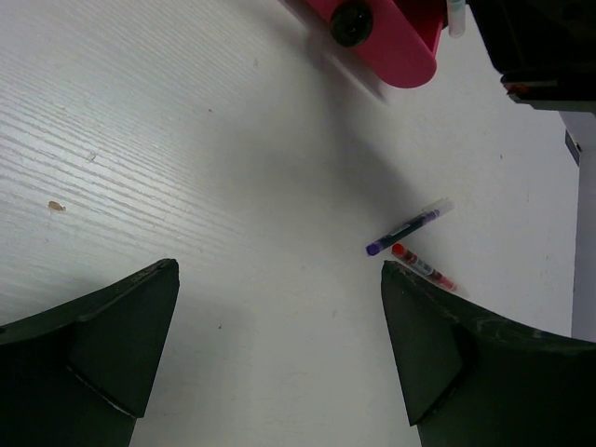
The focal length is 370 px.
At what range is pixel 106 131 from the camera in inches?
7.37

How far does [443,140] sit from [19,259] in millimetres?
396

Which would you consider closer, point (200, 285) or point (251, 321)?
point (200, 285)

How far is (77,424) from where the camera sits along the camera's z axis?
0.269 feet

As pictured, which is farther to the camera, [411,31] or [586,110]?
[411,31]

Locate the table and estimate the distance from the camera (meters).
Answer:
(140, 139), 0.198 meters

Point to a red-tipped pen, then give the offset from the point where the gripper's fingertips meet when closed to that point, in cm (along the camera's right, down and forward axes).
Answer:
[425,268], offset (14.0, 2.5, 21.7)

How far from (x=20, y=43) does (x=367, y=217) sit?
25.4cm

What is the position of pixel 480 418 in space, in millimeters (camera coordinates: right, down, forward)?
(38, 38, 73)

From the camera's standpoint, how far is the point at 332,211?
0.29 m

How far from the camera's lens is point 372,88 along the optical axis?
0.33 metres

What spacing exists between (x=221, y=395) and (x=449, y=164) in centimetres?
33.9

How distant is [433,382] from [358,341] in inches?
8.48

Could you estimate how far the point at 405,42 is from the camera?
0.897 ft

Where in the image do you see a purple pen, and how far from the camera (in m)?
(409, 227), 0.350 m

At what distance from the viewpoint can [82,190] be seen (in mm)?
179

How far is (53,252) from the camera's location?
17.1cm

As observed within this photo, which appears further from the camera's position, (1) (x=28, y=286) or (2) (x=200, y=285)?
(2) (x=200, y=285)

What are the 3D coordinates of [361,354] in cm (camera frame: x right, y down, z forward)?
(5.9, 10.6, 30.4)

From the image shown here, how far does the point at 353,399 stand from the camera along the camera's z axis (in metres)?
0.30
